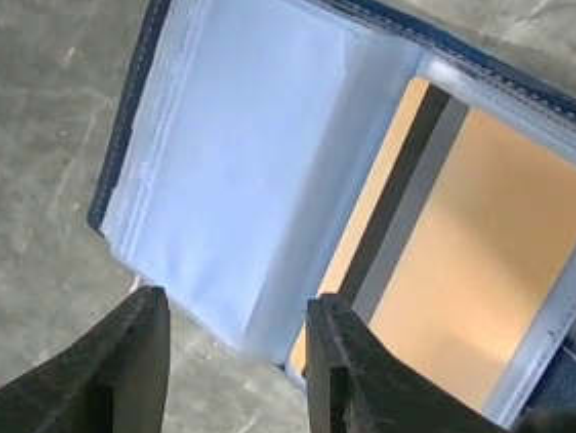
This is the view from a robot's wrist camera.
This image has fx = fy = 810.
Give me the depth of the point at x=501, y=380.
6.8 in
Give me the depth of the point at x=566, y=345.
6.9 in
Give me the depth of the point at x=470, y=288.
7.0 in
